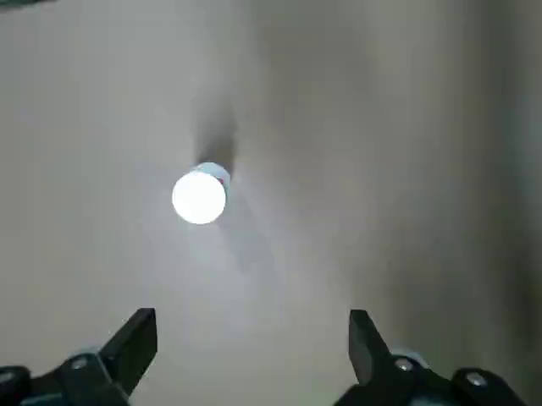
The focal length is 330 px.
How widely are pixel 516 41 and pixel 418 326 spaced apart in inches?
20.67

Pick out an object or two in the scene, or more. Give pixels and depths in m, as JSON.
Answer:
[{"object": "cap", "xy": [201, 197], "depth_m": 0.368}]

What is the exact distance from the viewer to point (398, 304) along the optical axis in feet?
2.034

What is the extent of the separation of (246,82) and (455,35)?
1.129 ft

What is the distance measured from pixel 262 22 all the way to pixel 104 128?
29.4 centimetres

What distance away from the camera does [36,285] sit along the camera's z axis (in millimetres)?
554

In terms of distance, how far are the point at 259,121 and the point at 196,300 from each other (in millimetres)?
331

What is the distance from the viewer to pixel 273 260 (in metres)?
0.580

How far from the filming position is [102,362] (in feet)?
0.341

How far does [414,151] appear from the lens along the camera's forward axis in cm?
55.9

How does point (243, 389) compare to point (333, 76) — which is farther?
point (243, 389)

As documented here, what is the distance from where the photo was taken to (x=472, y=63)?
53.4 cm

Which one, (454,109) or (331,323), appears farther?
(331,323)

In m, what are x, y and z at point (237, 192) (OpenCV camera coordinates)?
(-0.058, -0.026, 0.549)

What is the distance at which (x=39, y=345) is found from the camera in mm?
578

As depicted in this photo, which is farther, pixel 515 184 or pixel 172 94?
pixel 515 184

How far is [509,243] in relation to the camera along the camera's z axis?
61.2cm

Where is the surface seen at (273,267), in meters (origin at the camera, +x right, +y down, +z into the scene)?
(0.003, 0.107, 0.584)
